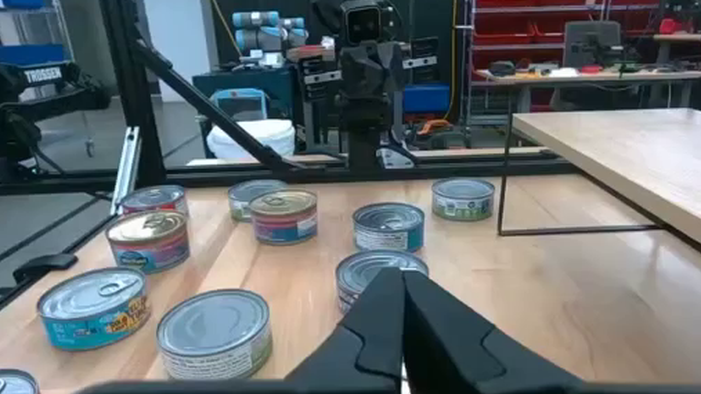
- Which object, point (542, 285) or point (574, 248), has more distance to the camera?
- Point (574, 248).
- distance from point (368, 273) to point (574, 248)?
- Approximately 25.4 cm.
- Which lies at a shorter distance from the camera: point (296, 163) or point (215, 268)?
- Point (215, 268).
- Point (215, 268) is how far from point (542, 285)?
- Approximately 34.5 cm.
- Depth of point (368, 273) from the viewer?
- Approximately 41.2 cm.
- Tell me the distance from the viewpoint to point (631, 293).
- Approximately 40.8 cm.
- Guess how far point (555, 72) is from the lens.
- Approximately 324.3 cm.
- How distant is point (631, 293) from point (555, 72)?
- Approximately 324.9 cm.
